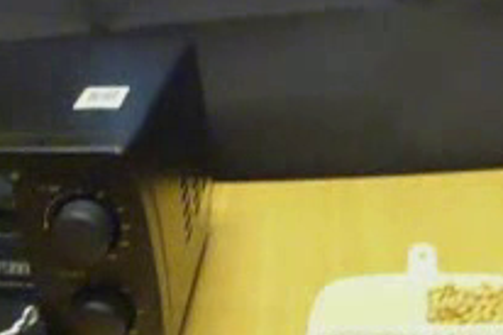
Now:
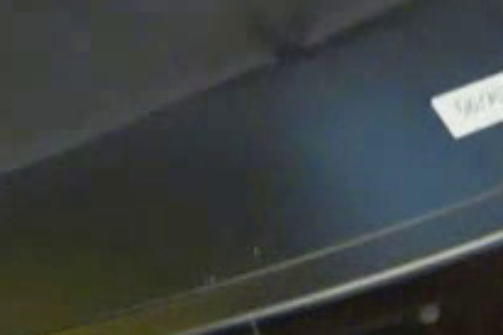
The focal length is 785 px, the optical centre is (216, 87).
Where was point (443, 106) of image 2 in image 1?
[88, 91]
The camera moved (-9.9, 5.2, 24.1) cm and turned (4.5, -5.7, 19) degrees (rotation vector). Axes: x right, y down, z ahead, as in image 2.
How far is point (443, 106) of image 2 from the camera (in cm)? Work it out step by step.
Same point in image 1: (88, 91)
Lens distortion: too large to triangulate
Depth ≈ 25.9 cm
